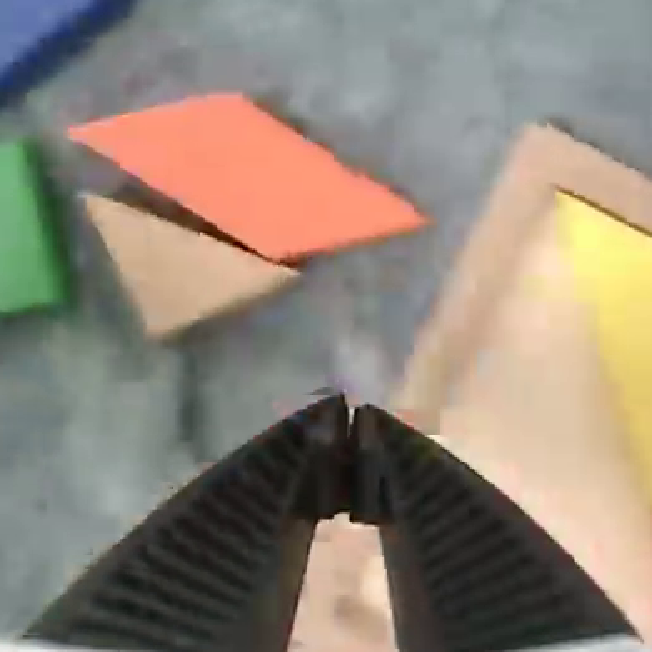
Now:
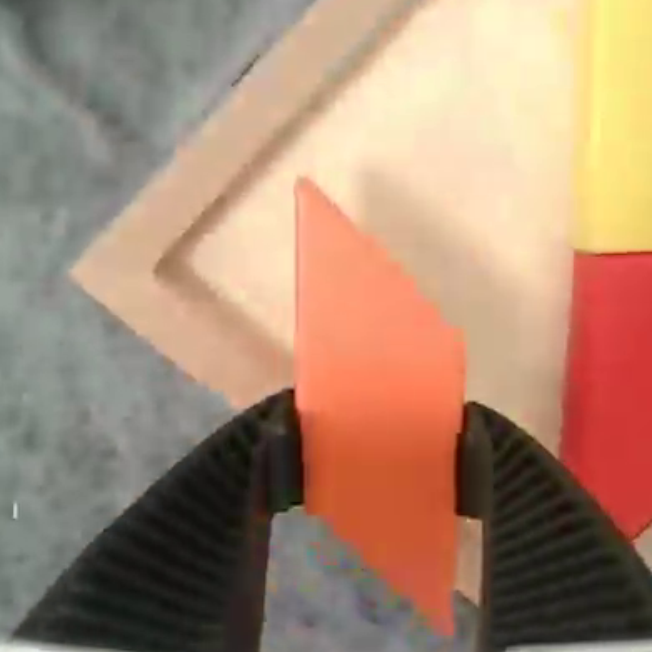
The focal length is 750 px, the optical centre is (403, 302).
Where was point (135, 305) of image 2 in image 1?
[322, 641]
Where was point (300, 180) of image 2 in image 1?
hidden
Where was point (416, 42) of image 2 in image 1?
[475, 381]
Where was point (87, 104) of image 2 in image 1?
hidden
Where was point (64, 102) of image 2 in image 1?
hidden
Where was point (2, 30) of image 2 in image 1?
[186, 463]
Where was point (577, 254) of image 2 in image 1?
out of view
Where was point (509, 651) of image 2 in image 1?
on the gripper
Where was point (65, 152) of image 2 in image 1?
hidden
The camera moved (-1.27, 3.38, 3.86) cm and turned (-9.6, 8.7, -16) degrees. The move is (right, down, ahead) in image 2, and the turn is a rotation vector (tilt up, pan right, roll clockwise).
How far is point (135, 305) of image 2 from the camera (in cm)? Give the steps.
Same point in image 1: (322, 641)
Lens distortion: small
Without the rotation = (322, 641) rotated by (9.6, -8.7, 16) degrees = (141, 460)
Parallax in y = 460 − 305 = 155 px
Pixels from centre = 460 − 302 = 158 px
Depth = (focal length × move down − pixels from centre × move ahead) / parallax = (750 × 3.38 − 158 × 3.86) / 155 = (2535 − 609.88) / 155 = 1925.12 / 155 = 12.4 cm
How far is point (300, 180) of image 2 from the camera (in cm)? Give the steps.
Same point in image 1: hidden, so can't triangulate
Depth by eye ≈ 11.5 cm
